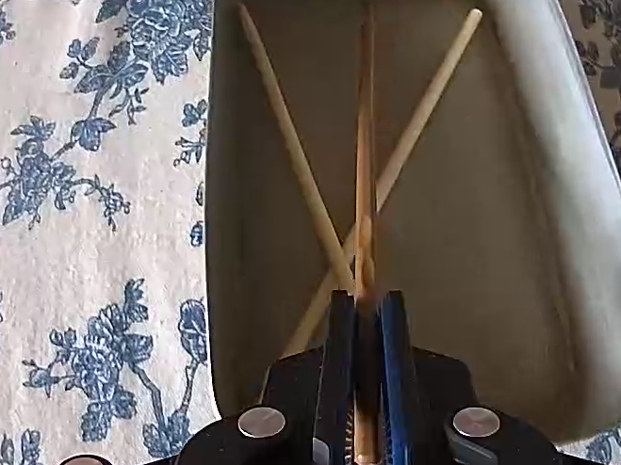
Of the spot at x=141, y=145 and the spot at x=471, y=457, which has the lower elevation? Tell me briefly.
Of the spot at x=141, y=145 and the spot at x=471, y=457, the spot at x=141, y=145 is lower.
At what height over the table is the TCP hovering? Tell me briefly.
The fingertips are 0.061 meters off the table.
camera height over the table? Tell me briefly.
The lens's height over the table is 0.192 meters.
